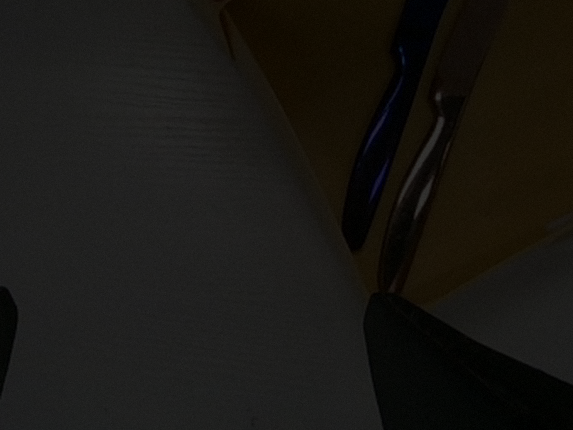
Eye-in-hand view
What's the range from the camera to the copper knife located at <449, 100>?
0.328 m
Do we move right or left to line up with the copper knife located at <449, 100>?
right
